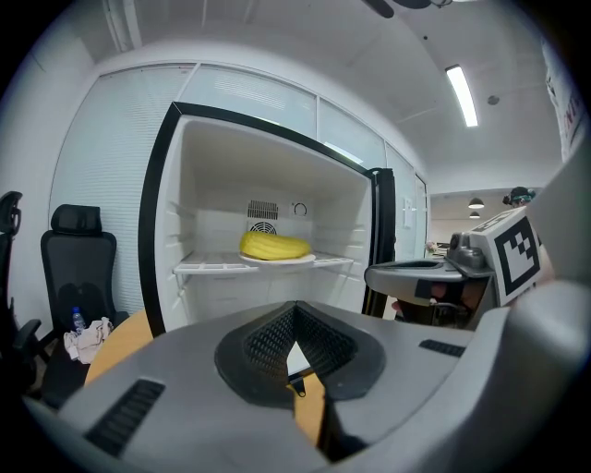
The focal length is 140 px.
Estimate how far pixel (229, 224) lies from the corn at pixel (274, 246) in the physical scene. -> 16.0 cm.
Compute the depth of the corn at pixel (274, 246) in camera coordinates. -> 23.1 cm.
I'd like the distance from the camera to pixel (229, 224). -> 32.0 cm.
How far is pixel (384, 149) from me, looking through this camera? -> 146.0 cm.
